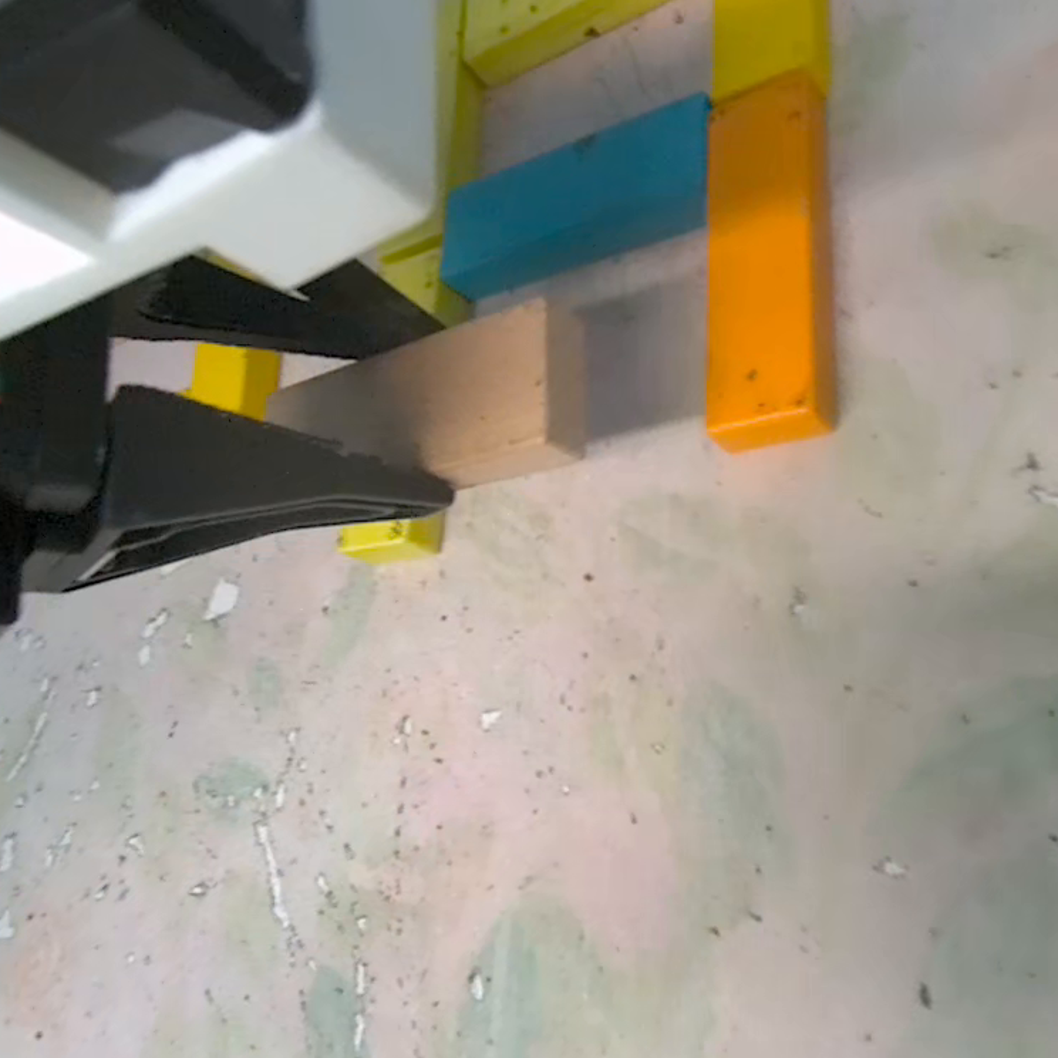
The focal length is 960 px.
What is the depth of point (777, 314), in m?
0.228
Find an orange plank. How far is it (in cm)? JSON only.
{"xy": [767, 141], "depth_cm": 24.4}
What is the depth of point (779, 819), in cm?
21.3
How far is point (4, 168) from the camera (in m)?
0.100
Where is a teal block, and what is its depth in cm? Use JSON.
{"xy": [596, 199], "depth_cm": 26.8}
